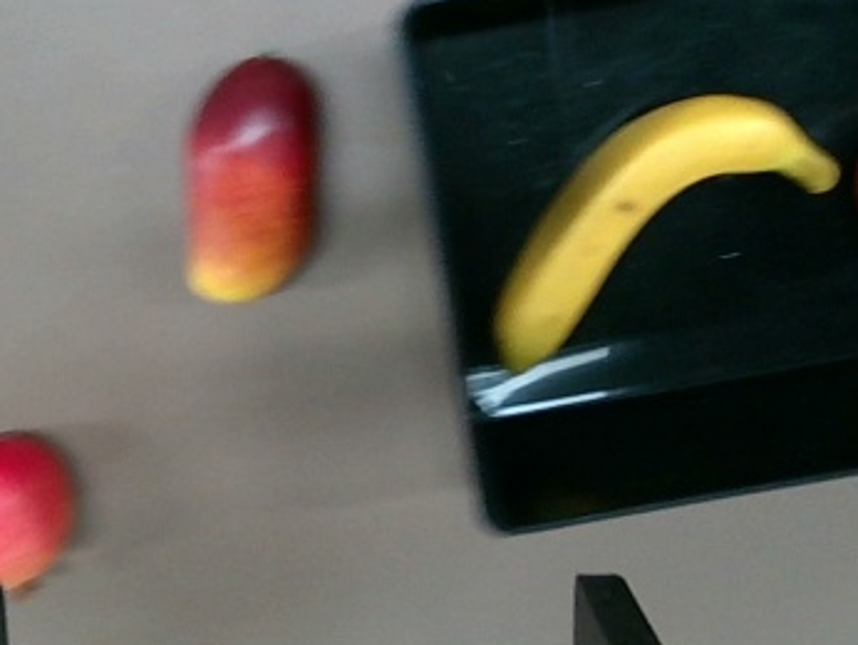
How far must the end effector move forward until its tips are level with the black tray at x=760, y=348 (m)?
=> 0.352m
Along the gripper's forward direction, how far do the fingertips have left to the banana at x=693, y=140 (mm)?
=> 297mm
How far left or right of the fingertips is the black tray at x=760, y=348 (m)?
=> right: 0.227m
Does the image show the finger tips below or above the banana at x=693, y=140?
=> below
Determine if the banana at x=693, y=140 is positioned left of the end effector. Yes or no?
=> no
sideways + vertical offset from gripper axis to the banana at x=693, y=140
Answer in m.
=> right: 0.168m, up: 0.082m
